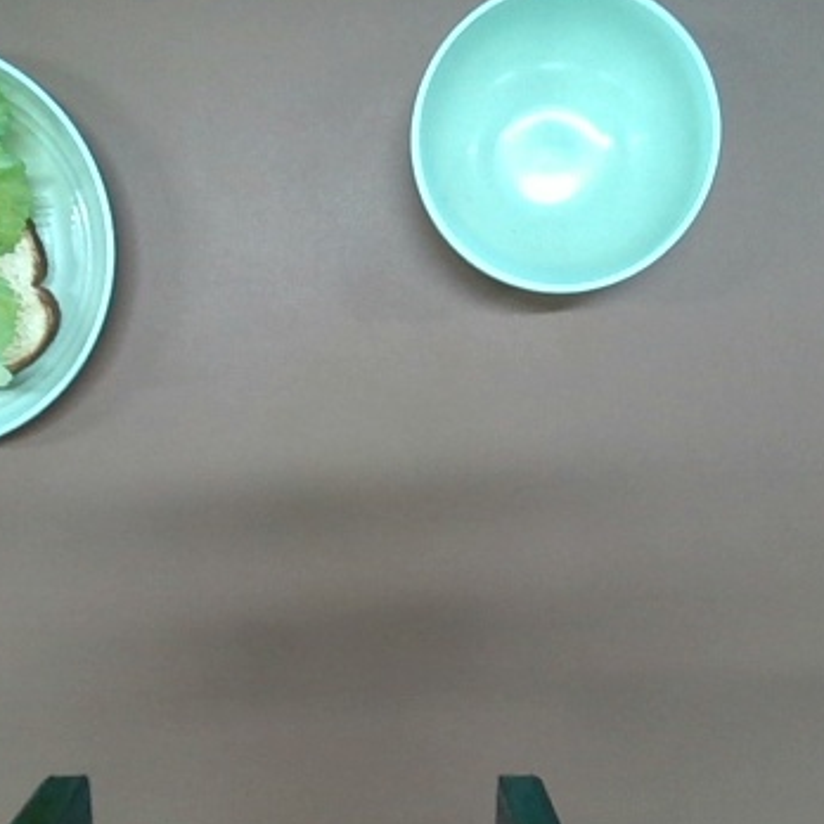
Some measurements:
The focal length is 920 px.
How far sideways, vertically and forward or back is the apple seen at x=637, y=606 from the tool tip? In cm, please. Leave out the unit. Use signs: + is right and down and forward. No apple in view
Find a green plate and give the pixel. x=86, y=245
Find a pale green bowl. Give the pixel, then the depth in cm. x=567, y=136, 43.9 cm
